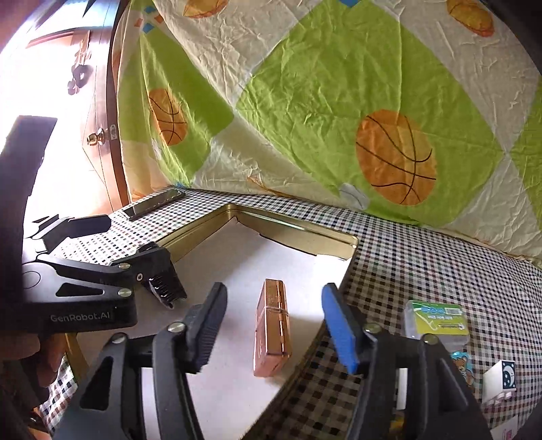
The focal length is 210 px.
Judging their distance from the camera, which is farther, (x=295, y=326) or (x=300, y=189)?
(x=300, y=189)

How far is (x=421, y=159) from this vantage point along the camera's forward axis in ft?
0.86

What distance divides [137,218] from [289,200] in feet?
1.09

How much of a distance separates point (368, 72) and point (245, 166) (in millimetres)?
307

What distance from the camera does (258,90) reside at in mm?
313

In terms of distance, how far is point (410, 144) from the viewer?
260 millimetres

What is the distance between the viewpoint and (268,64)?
0.28 meters

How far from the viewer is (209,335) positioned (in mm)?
76

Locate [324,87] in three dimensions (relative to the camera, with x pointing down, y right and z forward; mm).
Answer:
(-238, 83, 271)

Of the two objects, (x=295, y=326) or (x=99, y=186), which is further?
(x=99, y=186)

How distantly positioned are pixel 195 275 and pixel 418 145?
381 millimetres

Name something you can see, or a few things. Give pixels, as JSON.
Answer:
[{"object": "copper-coloured case", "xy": [273, 325]}]

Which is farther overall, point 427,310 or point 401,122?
point 401,122

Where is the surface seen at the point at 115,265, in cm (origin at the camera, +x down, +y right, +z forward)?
(2.2, -10.5, 10.8)

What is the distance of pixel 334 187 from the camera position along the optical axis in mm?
372

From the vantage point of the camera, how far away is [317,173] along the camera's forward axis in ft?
1.22

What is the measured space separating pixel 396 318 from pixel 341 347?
0.15 m

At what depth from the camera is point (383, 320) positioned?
18.0 cm
